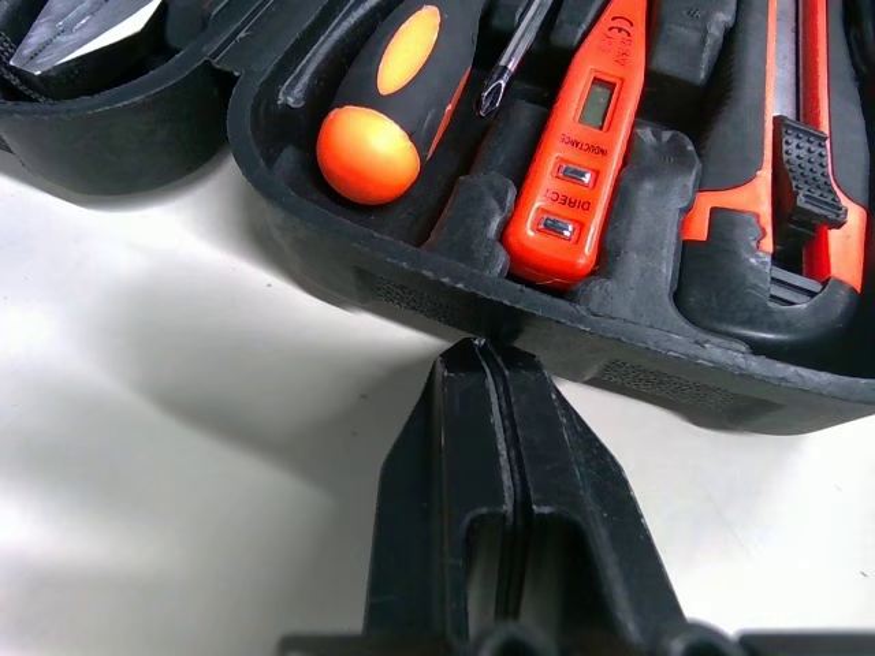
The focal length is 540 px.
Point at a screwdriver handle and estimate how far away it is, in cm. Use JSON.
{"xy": [390, 110], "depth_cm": 10.5}
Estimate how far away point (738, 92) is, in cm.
12.1
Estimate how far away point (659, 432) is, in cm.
10.6
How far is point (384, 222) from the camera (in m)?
0.108
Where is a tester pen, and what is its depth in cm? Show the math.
Position in the image: (580, 152)
Endpoints: (545, 129), (625, 151)
Size in the image = sqrt((625 - 545)**2 + (151 - 129)**2) = 83 px
True size ~ 1.7 cm
Distance from the camera = focal length * true size / size in the image = 540 * 1.7 / 83 = 11.1 cm
